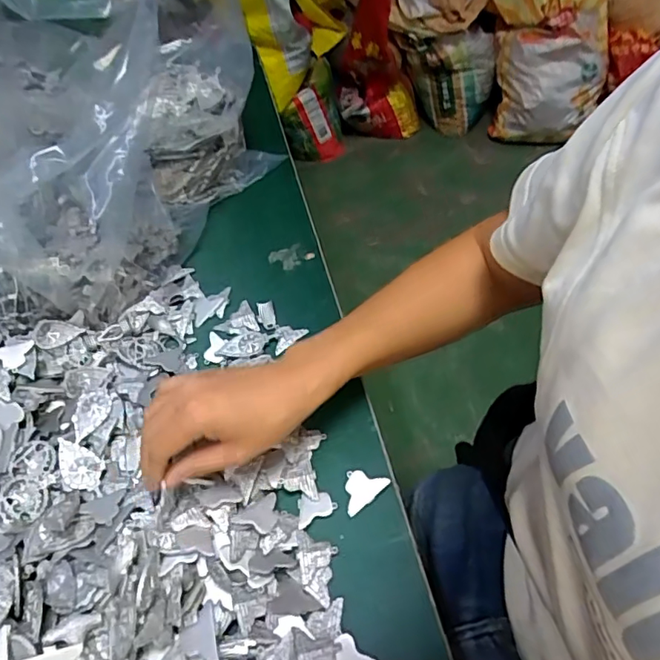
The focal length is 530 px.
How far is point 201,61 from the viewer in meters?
0.564

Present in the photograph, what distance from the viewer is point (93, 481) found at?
397 millimetres

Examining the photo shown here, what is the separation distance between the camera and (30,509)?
0.387m

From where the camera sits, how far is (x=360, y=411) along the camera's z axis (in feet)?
1.403

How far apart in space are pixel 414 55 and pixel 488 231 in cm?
157.8

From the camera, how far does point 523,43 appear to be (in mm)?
1548

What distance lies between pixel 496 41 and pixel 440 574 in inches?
68.78

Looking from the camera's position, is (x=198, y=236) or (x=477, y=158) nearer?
(x=198, y=236)

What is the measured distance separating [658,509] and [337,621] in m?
0.207

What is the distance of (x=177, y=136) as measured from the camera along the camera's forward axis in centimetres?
51.9

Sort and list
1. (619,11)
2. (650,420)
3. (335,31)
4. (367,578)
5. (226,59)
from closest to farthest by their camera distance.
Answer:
(650,420) < (367,578) < (226,59) < (619,11) < (335,31)

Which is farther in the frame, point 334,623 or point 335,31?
point 335,31

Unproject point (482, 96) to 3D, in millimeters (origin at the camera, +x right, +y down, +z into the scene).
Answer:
(513, -793, 1768)

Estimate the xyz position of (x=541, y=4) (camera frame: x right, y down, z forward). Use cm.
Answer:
(61.3, -94.6, 151.2)

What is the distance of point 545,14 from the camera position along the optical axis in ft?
4.980

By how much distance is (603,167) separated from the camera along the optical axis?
26.6 cm

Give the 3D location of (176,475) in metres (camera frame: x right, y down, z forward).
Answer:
(-0.104, 0.098, 0.358)

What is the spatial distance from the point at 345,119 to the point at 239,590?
1748 millimetres

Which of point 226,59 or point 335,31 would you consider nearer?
point 226,59

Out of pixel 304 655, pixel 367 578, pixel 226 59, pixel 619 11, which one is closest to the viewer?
pixel 304 655

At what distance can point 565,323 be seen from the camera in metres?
0.281

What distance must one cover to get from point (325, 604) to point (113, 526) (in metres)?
0.156

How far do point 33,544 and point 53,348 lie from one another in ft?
0.560
